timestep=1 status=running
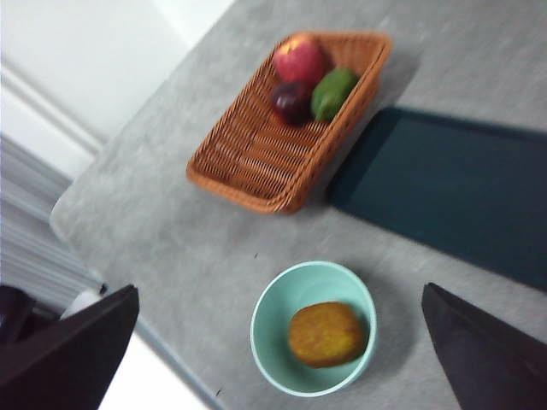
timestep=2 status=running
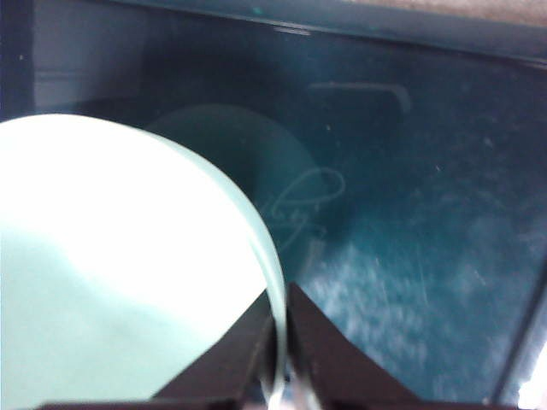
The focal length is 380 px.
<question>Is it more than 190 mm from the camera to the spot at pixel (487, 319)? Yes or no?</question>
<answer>no</answer>
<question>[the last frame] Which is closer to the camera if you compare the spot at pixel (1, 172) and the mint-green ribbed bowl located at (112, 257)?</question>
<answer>the spot at pixel (1, 172)</answer>
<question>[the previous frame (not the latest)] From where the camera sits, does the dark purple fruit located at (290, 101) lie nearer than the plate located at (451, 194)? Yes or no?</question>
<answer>no</answer>
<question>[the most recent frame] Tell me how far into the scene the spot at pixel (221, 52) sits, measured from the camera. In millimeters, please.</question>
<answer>136 mm</answer>
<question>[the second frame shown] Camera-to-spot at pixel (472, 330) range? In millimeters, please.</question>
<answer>144 mm</answer>
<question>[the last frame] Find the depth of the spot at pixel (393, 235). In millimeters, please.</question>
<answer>141 mm</answer>
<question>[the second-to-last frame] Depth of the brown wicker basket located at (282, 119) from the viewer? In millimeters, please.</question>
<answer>538 mm</answer>
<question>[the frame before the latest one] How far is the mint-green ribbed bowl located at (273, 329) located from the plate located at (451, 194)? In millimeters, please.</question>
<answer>232 mm</answer>
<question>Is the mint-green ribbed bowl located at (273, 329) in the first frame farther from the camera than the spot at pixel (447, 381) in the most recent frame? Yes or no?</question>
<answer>yes</answer>
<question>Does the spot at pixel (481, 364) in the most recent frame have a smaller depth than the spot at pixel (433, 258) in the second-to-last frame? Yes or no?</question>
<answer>yes</answer>
